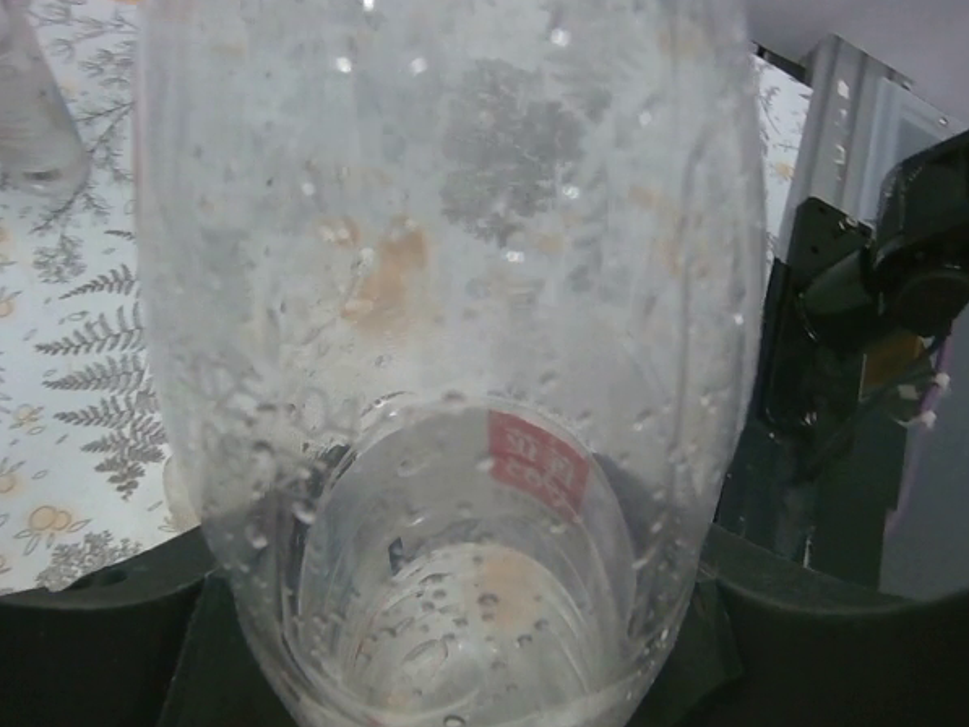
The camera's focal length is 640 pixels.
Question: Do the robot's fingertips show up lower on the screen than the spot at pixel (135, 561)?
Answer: no

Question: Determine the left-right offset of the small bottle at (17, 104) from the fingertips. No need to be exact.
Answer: left 20 cm

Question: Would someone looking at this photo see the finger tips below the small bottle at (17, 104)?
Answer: yes

